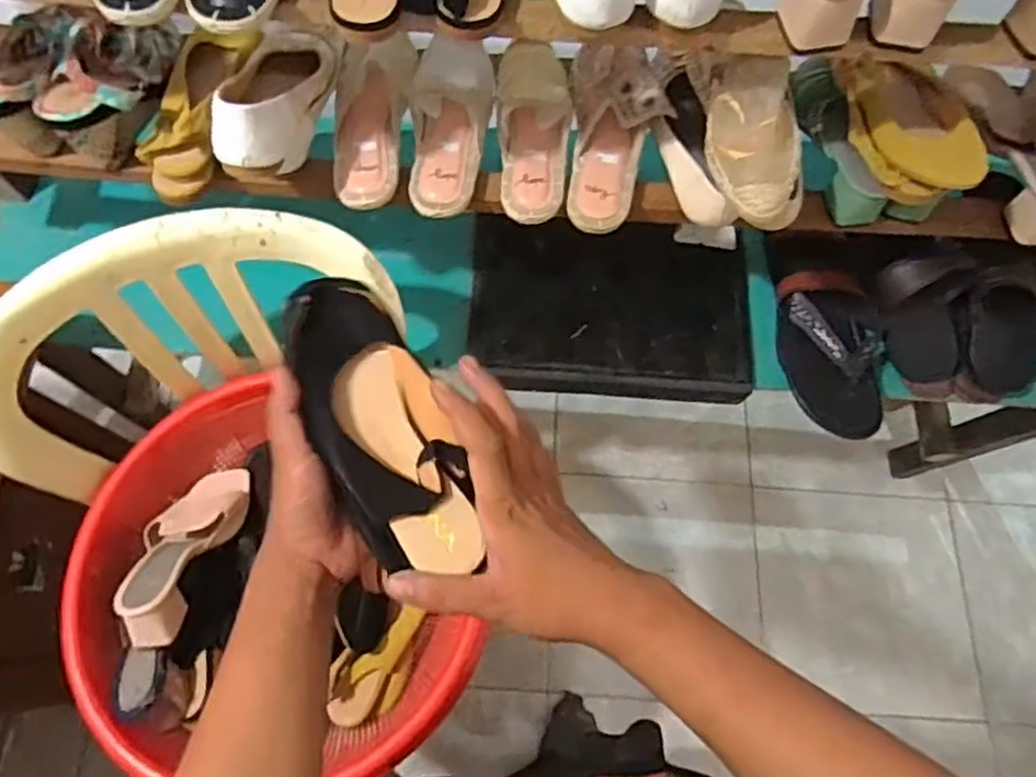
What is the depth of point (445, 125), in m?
0.756
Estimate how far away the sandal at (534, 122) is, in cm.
78.2
